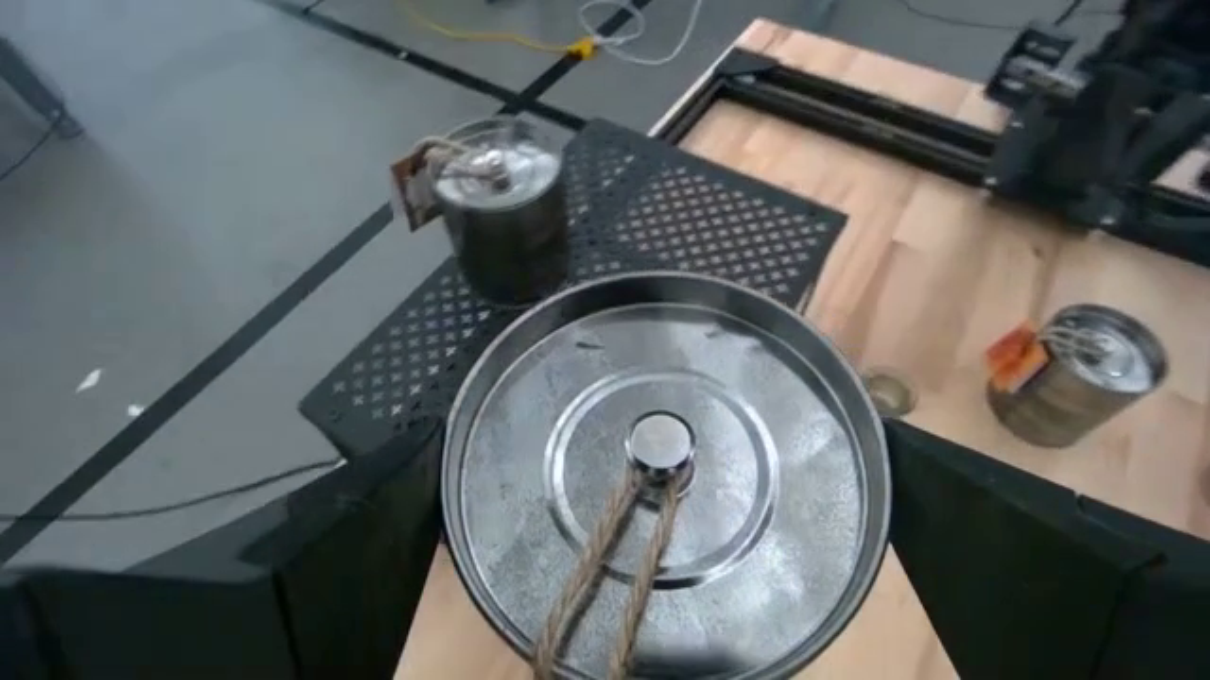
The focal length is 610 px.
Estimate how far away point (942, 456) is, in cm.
8.8
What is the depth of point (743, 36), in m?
0.810
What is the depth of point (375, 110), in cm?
211.6
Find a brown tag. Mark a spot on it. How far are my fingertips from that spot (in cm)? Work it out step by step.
Where the fingertips would meet: at (666, 452), depth ≈ 11.0 cm
Brown tag: at (413, 201), depth ≈ 36.2 cm
Ahead = object depth − fingertip depth = 36.2 − 11.0 = 25.2 cm
Right of the fingertips ≈ -12.7 cm
Down from the fingertips ≈ -10.5 cm
Total distance = √(ahead² + right² + down²) = √(25.2² + (-12.7)² + (-10.5)²) = 30.1 cm
